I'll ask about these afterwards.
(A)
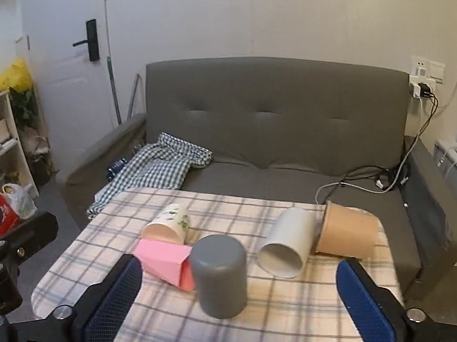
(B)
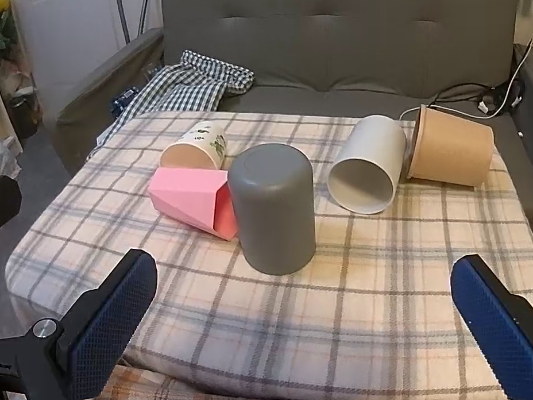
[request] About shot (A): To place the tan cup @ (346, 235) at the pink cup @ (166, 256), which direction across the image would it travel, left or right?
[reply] left
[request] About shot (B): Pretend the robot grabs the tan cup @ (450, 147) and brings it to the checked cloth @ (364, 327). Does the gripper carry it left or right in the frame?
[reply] left
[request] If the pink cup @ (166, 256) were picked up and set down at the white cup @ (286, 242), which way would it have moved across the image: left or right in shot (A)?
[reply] right
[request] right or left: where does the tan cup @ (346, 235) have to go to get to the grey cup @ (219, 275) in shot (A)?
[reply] left
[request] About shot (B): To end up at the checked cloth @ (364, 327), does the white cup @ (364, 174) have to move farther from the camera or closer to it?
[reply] closer
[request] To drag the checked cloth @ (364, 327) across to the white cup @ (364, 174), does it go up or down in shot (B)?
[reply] up
